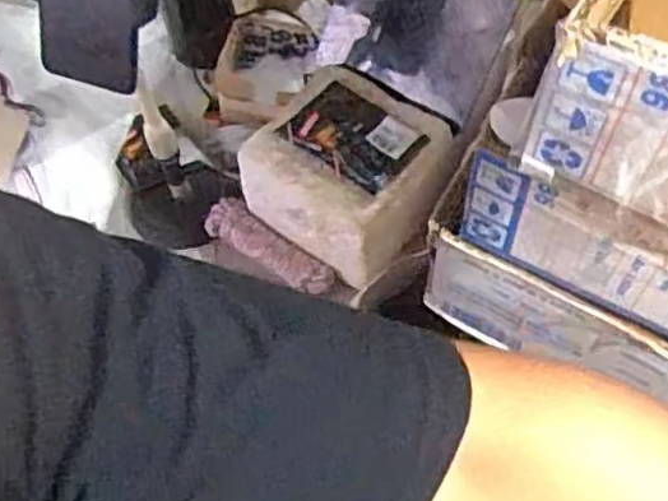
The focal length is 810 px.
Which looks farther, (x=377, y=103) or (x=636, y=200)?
(x=377, y=103)

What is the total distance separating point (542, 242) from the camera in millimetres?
364

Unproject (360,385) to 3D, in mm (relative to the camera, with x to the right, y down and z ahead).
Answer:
(9, 47, 284)

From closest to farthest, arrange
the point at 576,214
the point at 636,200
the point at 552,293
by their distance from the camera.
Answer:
1. the point at 636,200
2. the point at 576,214
3. the point at 552,293

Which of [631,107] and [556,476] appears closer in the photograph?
[631,107]

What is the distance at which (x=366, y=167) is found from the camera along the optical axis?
2.286ft

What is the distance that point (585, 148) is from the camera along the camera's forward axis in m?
0.288

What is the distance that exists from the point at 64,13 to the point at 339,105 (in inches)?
9.93

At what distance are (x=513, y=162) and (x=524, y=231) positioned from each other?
0.053 metres

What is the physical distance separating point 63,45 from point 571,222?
16.10 inches

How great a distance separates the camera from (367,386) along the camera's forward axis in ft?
0.935

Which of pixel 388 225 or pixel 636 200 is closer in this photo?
pixel 636 200

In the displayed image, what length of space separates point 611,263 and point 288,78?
0.575 metres

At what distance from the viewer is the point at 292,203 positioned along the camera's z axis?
713 millimetres

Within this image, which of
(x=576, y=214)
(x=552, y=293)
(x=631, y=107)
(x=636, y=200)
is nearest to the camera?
(x=631, y=107)

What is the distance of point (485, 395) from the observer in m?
0.310

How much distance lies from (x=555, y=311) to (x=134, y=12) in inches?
14.01

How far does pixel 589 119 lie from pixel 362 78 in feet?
1.607

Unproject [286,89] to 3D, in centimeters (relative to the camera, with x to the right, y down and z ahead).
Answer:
(-5.0, -16.7, 85.1)

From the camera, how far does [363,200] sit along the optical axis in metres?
0.675

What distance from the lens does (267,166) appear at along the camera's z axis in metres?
0.708

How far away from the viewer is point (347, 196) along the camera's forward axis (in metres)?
0.676

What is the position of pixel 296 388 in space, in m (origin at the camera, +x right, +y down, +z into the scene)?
(-0.012, 0.046, 0.269)
